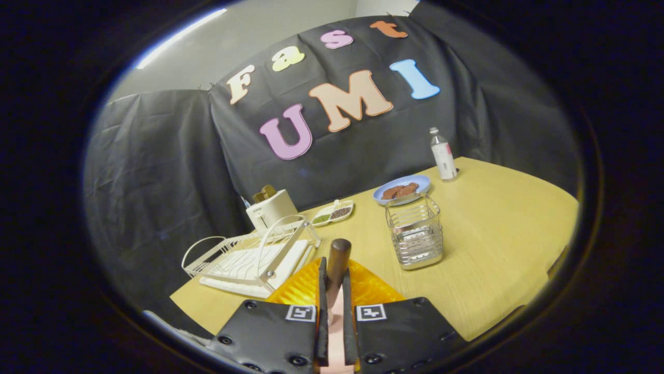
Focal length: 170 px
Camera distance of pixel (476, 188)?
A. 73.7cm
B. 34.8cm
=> B.
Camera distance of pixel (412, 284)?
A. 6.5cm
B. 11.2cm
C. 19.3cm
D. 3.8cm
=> C.
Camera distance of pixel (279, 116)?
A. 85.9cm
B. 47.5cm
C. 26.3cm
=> A.
